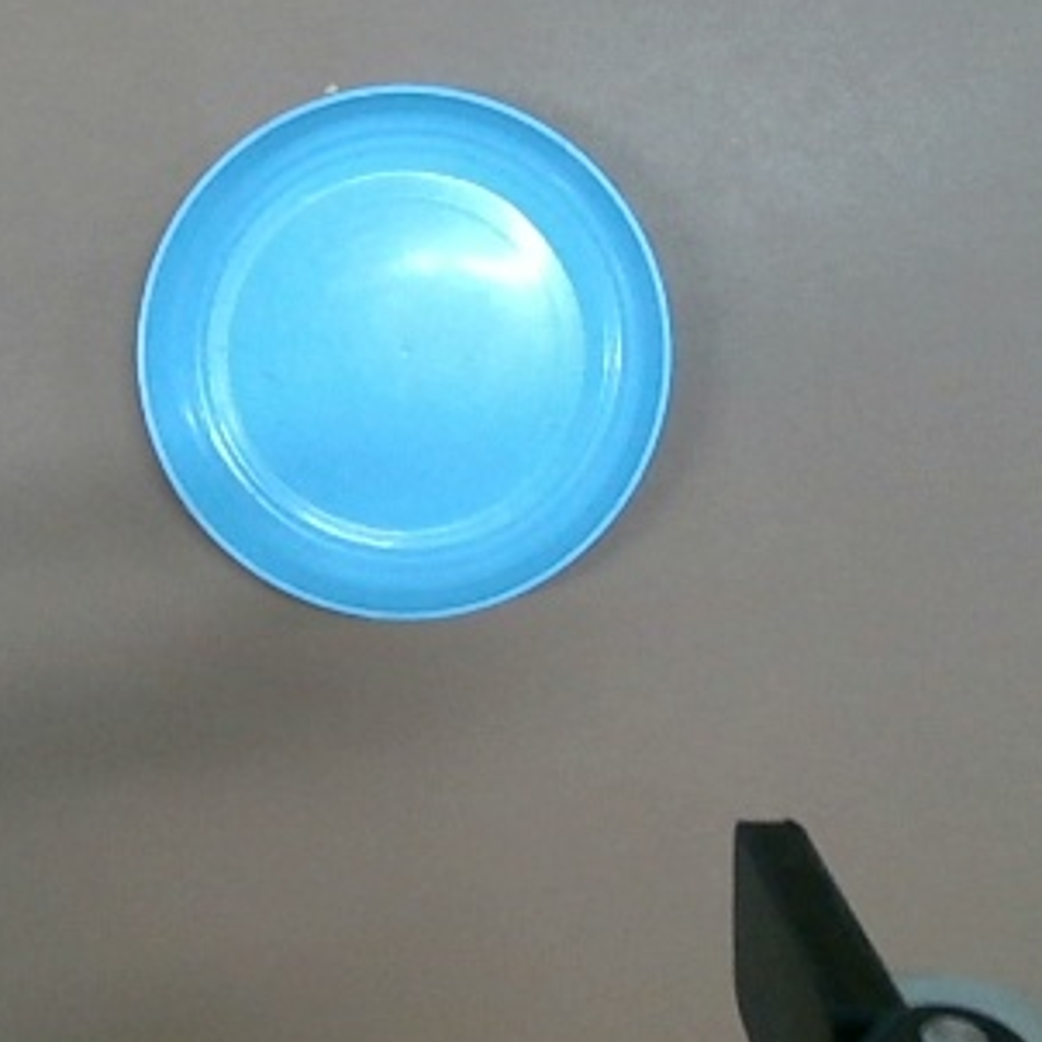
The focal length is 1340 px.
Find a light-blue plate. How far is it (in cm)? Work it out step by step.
Pixel: (408, 343)
Edges: (139, 351), (667, 351)
Apparent size = 667 - 139 = 528 px
True size ≈ 19.6 cm
Depth = focal length × true size / apparent size = 1340 × 19.6 / 528 = 49.7 cm
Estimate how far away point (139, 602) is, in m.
0.523
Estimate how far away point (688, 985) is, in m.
0.521
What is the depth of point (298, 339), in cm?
50.8
